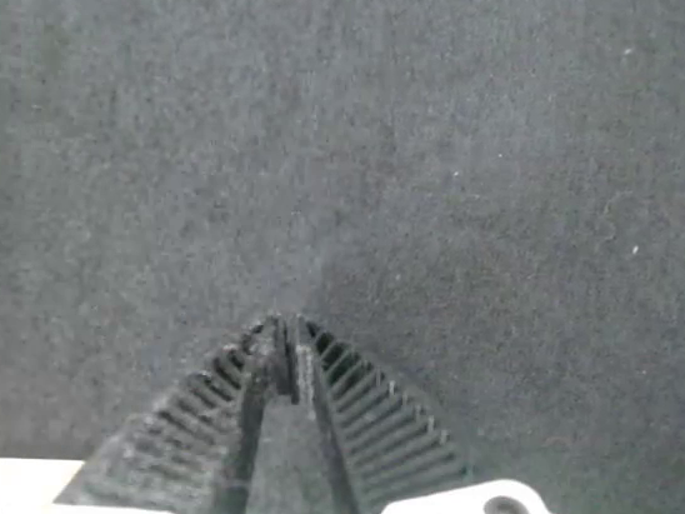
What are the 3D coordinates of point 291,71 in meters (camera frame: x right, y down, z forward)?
(-0.012, -0.044, 0.136)

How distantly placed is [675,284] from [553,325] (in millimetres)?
32

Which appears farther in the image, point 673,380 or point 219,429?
point 673,380

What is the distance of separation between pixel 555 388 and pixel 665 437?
0.032 metres

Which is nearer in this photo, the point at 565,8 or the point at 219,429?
the point at 219,429

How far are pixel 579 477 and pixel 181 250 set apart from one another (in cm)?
11.6

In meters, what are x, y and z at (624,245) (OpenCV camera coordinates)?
(0.070, -0.003, 0.143)

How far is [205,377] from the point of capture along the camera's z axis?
0.341 ft

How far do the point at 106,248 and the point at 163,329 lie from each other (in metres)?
0.024

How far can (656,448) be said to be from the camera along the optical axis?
147mm

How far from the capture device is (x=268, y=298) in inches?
5.50

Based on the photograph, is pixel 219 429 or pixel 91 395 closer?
pixel 219 429

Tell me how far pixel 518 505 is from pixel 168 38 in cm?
12.1

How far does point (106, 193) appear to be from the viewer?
0.136 metres

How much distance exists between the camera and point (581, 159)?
14.0 cm

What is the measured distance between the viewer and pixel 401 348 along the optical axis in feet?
0.466

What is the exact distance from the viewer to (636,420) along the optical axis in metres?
0.146

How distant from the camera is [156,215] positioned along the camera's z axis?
0.137 m

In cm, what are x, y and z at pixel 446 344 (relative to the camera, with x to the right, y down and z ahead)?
(2.6, 2.2, 14.3)

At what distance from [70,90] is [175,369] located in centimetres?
7.1

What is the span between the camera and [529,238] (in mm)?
141
